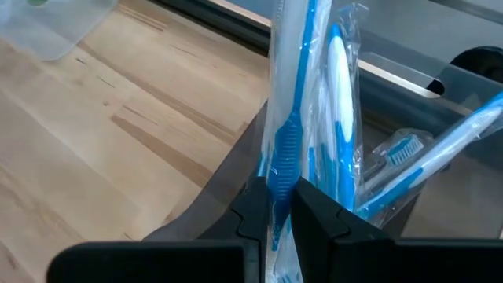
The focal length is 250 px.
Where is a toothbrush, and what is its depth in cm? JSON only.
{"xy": [451, 144], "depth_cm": 13.0}
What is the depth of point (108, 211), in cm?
21.6
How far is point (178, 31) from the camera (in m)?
0.284
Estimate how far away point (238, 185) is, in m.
0.213
